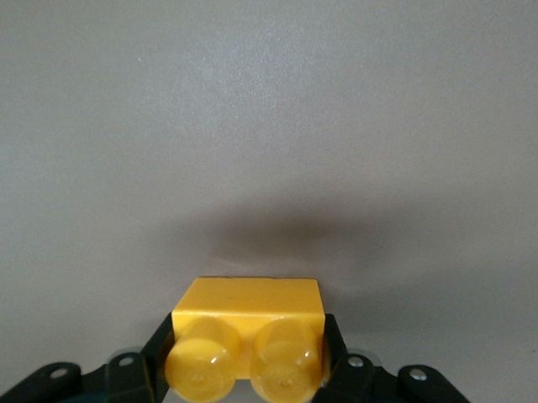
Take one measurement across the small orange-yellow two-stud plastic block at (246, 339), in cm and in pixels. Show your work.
Real size ≈ 5.8 cm
Endpoints: (176, 339), (322, 341)
Size in pixels = √((322 − 176)² + (341 − 339)²) = 146 px
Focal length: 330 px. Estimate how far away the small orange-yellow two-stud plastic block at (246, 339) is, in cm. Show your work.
Distance = focal length × real size ÷ size in pixels = 330 × 5.8 ÷ 146 = 13.1 cm
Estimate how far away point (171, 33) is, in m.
0.15
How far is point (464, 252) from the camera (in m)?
0.16
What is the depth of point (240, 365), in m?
0.14
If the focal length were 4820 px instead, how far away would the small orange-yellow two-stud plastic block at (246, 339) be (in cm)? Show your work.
Distance = focal length × real size ÷ size in pixels = 4820 × 5.8 ÷ 146 = 191.5 cm
